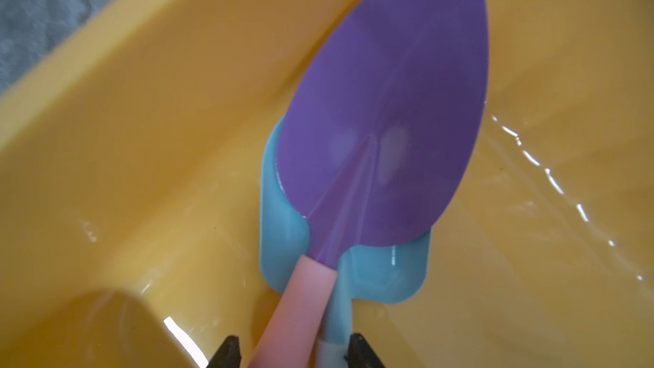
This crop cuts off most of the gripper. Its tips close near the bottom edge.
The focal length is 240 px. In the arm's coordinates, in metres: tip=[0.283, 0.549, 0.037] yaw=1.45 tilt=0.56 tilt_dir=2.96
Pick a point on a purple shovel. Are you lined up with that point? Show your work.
Purple shovel: pixel (379, 130)
Where the gripper would land: (301, 351)
Offset right in the picture ~ 0.030 m
Offset up in the picture ~ 0.082 m
Picture right, in the arm's axes = (cos(yaw), sin(yaw)) = (cos(1.45), sin(1.45)) = (0.121, 0.993)
Picture up, in the arm's axes = (-sin(yaw), cos(yaw)) = (-0.993, 0.121)
Move = offset right * picture right + offset up * picture up = 0.030 * (0.121, 0.993) + 0.082 * (-0.993, 0.121) = (-0.078, 0.040) m
Target = tip + move = (0.283, 0.549) + (-0.078, 0.040) = (0.205, 0.589) m
Distance to move = sqrt((-0.078)**2 + 0.040**2) = 0.088 m
Lined up (within 0.02 m)? 0.088 >= 0.02, so no
